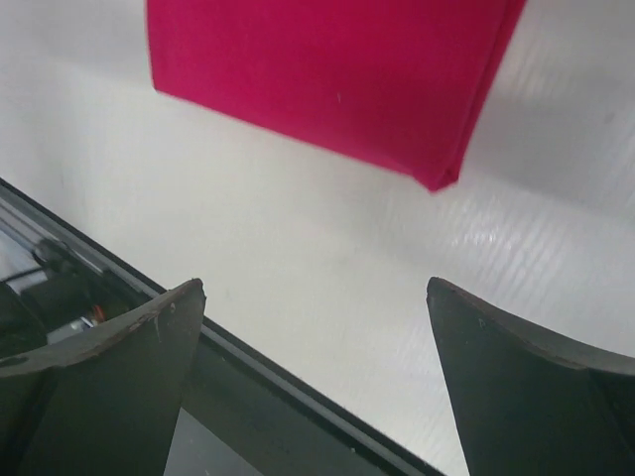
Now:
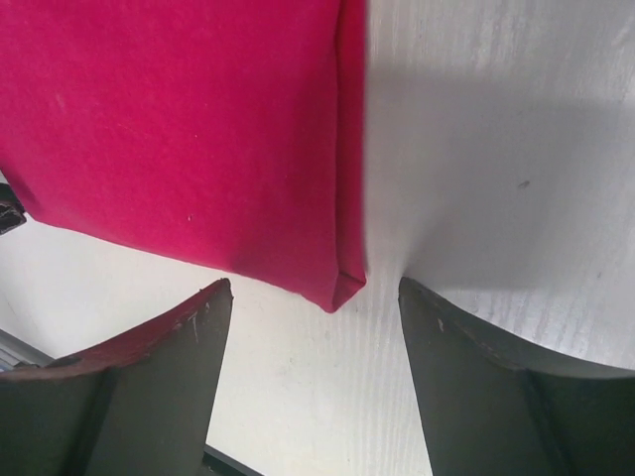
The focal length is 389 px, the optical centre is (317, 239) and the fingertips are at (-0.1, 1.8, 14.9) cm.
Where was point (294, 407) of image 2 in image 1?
[340, 295]
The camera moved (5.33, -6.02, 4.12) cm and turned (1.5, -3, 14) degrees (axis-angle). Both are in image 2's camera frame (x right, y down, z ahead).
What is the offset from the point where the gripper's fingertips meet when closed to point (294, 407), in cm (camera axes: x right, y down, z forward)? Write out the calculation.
In image 1: (340, 295)
Lens distortion: small
Corrected for the turn = (340, 295) rotated by (-1.5, 3, -14) degrees = (375, 296)
Shift in y = 296 - 407 = -111 px
Pixels from centre = 296 - 239 = 57 px
Depth = (focal length * move down - pixels from centre * move ahead) / shift = (389 * (-6.02) - 57 * 4.12) / (-111) = (-2341.78 - 234.84) / (-111) = -2576.62 / (-111) = 23.2 cm
Right of the camera = (x - centre x) * depth / focal length = (294 - 317) * 23.2 / 389 = -1.4 cm
Down from the camera = (y - centre y) * depth / focal length = (407 - 239) * 23.2 / 389 = 10.0 cm
Offset = (right, down, depth) - fingertips = (-1.4, 10.0, 23.2) - (-0.1, 1.8, 14.9) = (-1.3, 8.2, 8.3) cm
Would closing now pinch that exact spot? no
